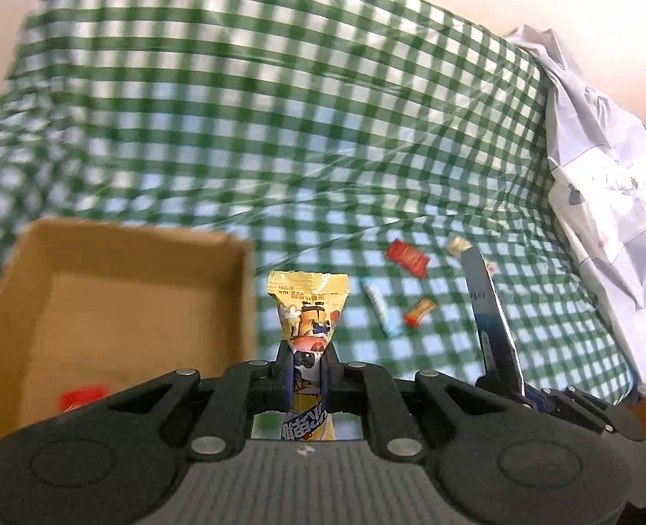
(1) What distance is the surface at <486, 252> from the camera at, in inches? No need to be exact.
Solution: 27
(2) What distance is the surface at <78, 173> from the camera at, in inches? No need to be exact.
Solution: 18
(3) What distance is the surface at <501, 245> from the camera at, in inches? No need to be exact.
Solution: 29
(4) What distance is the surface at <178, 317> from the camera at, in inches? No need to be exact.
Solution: 15
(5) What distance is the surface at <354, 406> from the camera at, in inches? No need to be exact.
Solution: 4
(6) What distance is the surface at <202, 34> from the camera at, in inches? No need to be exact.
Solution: 18
